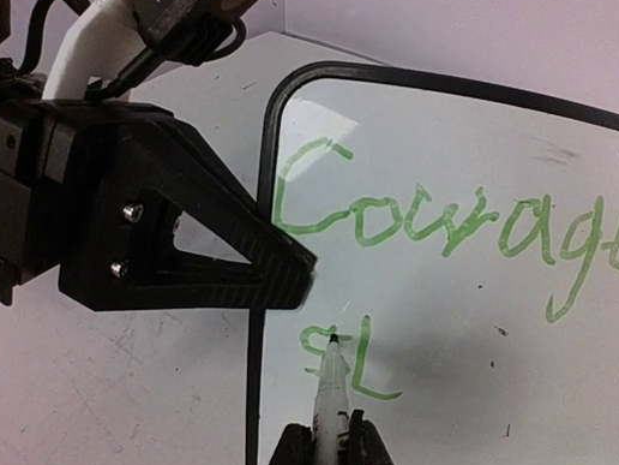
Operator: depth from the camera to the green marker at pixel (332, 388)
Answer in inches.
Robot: I'd say 4.3 in.
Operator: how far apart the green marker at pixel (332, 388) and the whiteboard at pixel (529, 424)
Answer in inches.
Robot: Somewhere around 3.6 in.
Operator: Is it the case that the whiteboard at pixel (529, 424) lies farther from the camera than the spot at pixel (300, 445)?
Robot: Yes
